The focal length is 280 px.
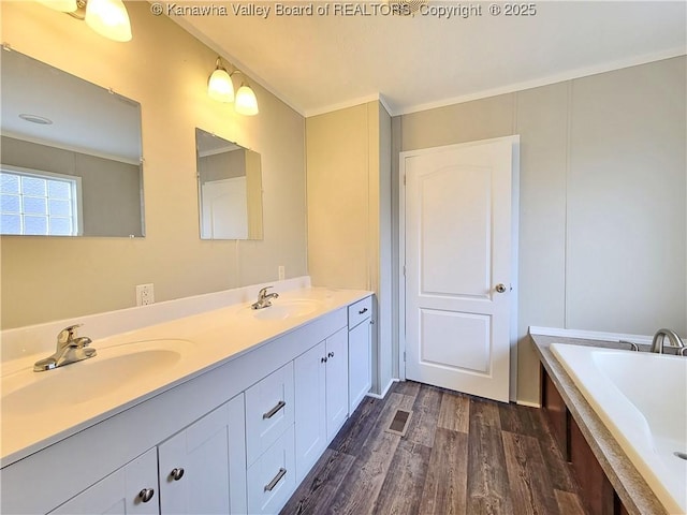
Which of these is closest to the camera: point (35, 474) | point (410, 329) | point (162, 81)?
point (35, 474)

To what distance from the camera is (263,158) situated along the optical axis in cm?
202

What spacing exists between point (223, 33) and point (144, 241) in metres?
1.21

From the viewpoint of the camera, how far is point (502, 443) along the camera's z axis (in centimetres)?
173

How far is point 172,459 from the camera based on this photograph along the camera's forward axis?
0.81 m

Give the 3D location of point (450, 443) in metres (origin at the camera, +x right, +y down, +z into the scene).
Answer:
(0.66, 1.15, 1.74)

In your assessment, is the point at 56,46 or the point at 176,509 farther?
the point at 56,46

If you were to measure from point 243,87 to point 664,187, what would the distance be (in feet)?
8.77

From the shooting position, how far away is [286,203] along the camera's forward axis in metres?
2.24

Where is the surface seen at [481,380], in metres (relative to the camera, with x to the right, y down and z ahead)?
(1.09, 0.97, 2.21)

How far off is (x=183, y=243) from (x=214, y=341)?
2.09ft

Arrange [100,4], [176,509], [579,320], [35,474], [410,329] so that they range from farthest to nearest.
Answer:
[410,329], [579,320], [100,4], [176,509], [35,474]

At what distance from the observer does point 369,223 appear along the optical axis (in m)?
2.22

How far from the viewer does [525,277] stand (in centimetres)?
209

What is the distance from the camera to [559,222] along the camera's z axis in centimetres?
199

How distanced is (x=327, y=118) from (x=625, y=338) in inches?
106

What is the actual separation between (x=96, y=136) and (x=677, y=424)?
305 cm

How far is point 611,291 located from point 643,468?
1408 millimetres

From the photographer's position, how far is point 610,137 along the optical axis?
1862 millimetres

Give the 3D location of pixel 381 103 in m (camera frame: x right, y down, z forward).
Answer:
(0.31, -1.24, 2.26)

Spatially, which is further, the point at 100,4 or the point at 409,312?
the point at 409,312

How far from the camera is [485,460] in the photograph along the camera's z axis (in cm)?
160

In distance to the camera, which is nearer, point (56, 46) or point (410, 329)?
point (56, 46)
